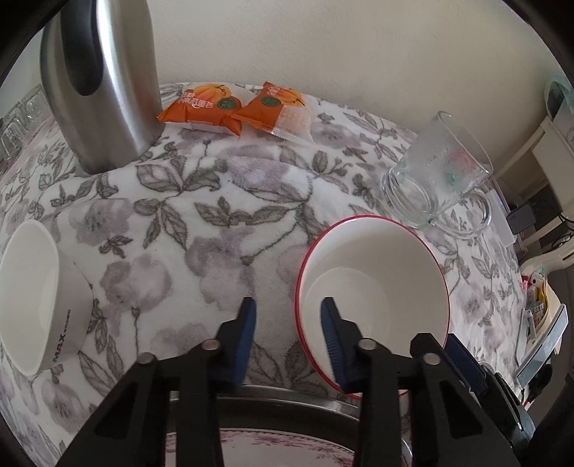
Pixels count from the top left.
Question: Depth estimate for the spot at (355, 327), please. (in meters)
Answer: Looks like 0.090 meters.

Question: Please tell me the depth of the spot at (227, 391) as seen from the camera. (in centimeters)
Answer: Depth: 6.5 centimeters.

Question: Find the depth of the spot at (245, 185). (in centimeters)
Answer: Roughly 19.2 centimeters.

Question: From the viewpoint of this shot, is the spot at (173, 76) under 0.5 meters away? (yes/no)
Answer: yes

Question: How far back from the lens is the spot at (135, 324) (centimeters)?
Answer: It's about 13.1 centimeters away.

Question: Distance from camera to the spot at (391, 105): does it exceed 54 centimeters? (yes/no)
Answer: no

